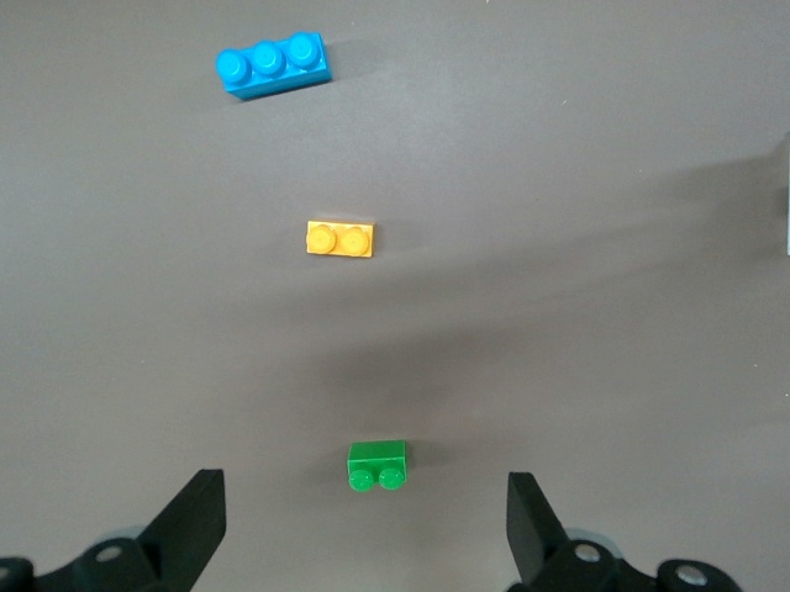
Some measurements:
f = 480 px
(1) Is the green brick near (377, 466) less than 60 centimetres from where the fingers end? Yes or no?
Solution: Yes
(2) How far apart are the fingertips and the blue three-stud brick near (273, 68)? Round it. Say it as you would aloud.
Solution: Thirty-seven centimetres
